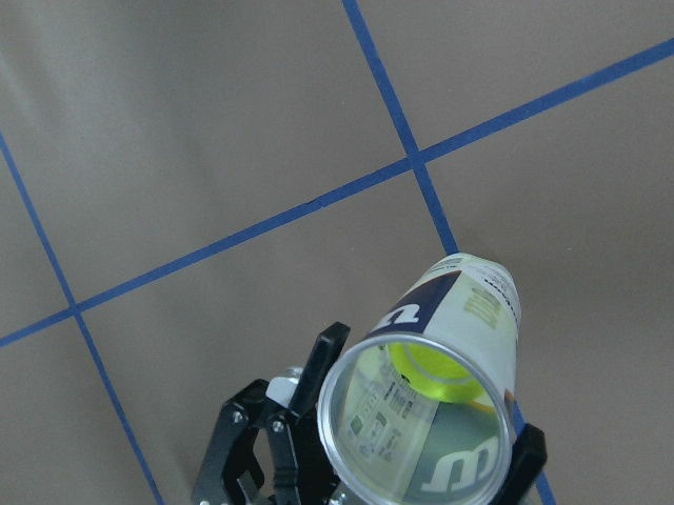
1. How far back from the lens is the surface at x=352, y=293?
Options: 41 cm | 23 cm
41 cm
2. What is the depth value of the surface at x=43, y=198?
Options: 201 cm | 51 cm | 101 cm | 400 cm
51 cm
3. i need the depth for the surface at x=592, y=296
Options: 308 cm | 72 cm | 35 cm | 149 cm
35 cm
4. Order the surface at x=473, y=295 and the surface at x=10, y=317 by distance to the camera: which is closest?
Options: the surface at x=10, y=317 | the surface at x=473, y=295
the surface at x=473, y=295
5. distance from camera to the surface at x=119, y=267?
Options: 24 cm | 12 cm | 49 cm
49 cm
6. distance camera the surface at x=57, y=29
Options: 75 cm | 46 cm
46 cm
